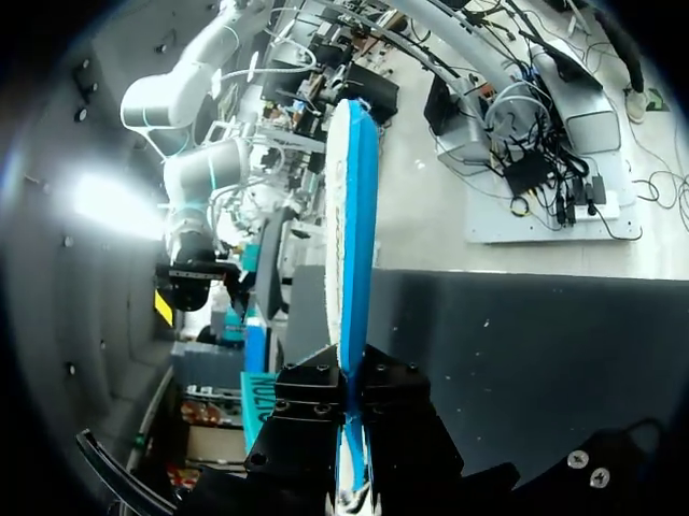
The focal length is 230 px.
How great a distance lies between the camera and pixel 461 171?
0.859m

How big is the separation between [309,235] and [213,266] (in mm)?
1169

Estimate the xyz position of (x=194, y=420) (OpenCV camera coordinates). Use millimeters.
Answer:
(-2815, 2834, 2618)

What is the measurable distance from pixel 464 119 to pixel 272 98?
1909mm

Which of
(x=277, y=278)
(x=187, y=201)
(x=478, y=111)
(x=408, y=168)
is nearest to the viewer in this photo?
(x=187, y=201)

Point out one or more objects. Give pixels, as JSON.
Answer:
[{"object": "insole", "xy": [350, 215]}]

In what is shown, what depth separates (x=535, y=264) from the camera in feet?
2.116

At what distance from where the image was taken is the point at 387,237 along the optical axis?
1.567m

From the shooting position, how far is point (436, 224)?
116.3cm

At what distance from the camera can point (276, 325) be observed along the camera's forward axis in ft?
4.570

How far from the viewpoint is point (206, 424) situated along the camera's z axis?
270.2 centimetres

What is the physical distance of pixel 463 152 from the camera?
2.377 feet

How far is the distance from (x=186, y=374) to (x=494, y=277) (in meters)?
2.127

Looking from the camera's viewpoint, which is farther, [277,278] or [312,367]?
[277,278]

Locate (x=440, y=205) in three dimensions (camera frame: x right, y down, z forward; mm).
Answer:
(494, -318, 1150)

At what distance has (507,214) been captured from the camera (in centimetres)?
71.6

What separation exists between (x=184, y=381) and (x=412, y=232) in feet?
7.035

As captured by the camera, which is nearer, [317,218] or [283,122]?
[283,122]
